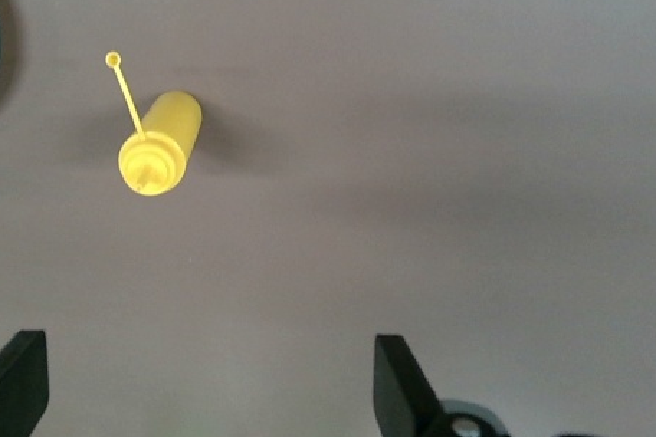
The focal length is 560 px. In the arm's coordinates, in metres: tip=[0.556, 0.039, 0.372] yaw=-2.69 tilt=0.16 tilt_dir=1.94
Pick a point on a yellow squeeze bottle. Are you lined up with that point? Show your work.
Yellow squeeze bottle: at (154, 155)
Spot straight below the gripper: (242, 100)
Gap right in the image: about -0.057 m
Gap up in the image: about -0.009 m
Image right, in the arm's axes = (cos(yaw), sin(yaw)) = (cos(-2.69), sin(-2.69)) = (-0.900, -0.436)
Image up, in the arm's axes = (-sin(yaw), cos(yaw)) = (0.436, -0.900)
Move = gap right * image right + gap up * image up = -0.057 * (-0.900, -0.436) + (-0.009) * (0.436, -0.900) = (0.047, 0.033) m
Goal = tip + move = (0.556, 0.039) + (0.047, 0.033) = (0.603, 0.072) m
Length of the move = sqrt(0.047^2 + 0.033^2) = 0.057 m
Lined up (within 0.02 m)? 0.057 >= 0.02, so no
